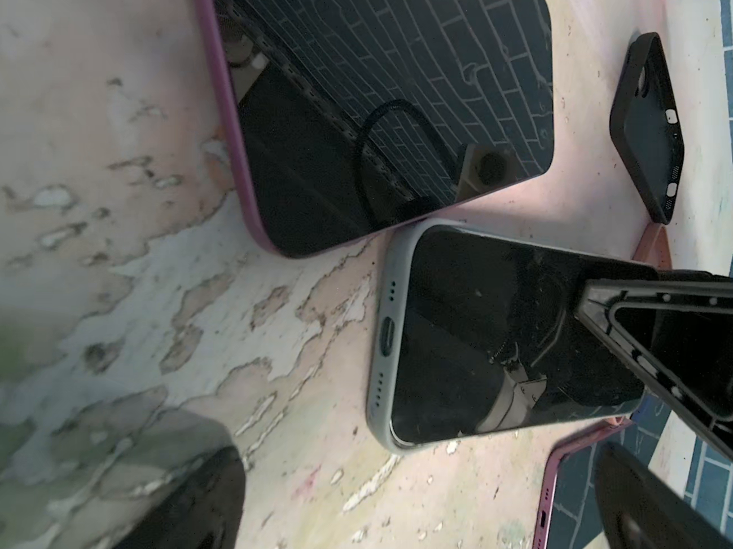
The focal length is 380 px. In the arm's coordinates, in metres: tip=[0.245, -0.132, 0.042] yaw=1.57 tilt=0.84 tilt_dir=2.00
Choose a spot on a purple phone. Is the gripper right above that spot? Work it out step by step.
Purple phone: at (376, 66)
Going straight down, the gripper lands at: (336, 407)
Gap right in the image ≈ 0.012 m
Gap up in the image ≈ 0.094 m
Image right, in the arm's axes = (cos(yaw), sin(yaw)) = (cos(1.57), sin(1.57)) = (0.001, 1.000)
Image up, in the arm's axes = (-sin(yaw), cos(yaw)) = (-1.000, 0.001)
Move = gap right × image right + gap up × image up = 0.012 × (0.001, 1.000) + 0.094 × (-1.000, 0.001) = (-0.094, 0.012) m
Target = tip + move = (0.245, -0.132) + (-0.094, 0.012) = (0.151, -0.120) m
Length of the move = √((-0.094)² + 0.012²) = 0.095 m
Lined up (within 0.02 m)? 0.095 ≥ 0.02, so no
